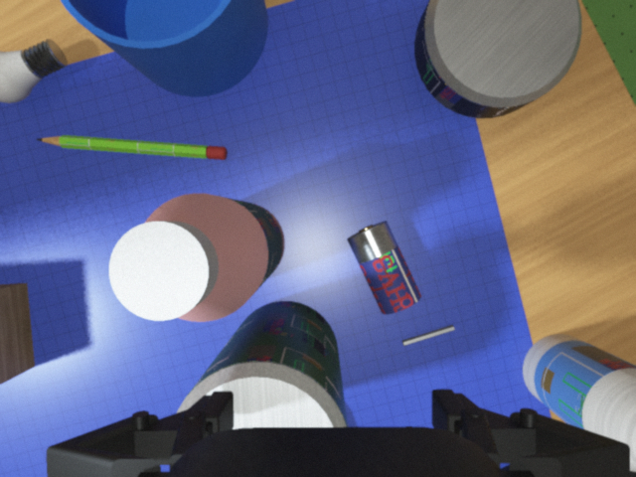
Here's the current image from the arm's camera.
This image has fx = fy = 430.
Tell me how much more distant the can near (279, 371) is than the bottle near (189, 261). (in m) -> 0.023 m
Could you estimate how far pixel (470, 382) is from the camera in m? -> 0.273 m
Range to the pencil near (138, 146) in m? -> 0.260 m
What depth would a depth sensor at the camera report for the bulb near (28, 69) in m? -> 0.245 m
